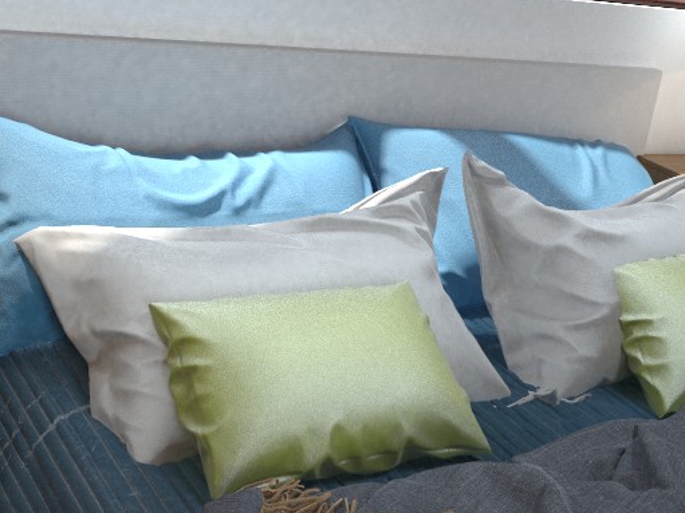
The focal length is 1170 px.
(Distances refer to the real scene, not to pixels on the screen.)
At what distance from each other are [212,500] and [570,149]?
143 centimetres

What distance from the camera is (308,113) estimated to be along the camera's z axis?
98.7 inches

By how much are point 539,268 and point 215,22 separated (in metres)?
0.80

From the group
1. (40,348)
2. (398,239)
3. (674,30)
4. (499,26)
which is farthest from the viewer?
(674,30)

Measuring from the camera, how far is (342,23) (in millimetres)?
2505

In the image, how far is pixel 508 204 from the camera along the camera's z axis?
2.29m

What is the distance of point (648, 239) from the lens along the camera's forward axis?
7.77 ft

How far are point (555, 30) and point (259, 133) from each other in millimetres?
847

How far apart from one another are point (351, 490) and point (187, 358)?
0.31m

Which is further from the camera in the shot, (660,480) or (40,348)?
(40,348)

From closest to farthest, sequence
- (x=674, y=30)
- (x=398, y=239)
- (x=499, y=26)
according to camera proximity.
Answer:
1. (x=398, y=239)
2. (x=499, y=26)
3. (x=674, y=30)

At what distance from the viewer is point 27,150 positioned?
78.9 inches

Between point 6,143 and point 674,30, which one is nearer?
point 6,143

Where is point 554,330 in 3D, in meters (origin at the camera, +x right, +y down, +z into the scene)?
(0.39, 0.13, 2.22)

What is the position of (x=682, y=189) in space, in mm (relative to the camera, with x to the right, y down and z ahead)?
(774, -154, 2699)

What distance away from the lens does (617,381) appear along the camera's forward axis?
7.41 ft

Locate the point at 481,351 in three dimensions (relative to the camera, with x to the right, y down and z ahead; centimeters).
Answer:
(24, 16, 213)

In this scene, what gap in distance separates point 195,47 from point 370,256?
59cm

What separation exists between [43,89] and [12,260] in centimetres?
39

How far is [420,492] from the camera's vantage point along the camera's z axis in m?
1.63

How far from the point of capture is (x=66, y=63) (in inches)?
85.6

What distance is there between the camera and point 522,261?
2.28 meters

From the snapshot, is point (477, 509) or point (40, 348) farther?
point (40, 348)
